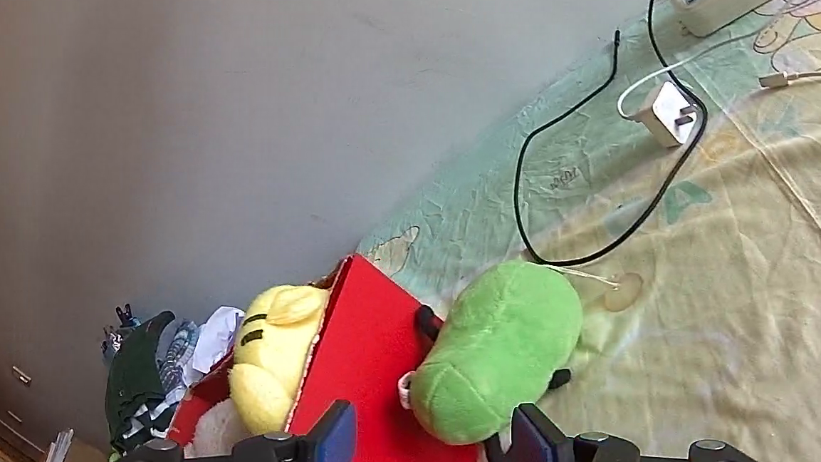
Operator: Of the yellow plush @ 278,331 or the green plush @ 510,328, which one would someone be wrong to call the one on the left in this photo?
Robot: the green plush
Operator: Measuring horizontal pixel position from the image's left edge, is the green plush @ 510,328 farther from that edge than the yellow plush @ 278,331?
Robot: yes
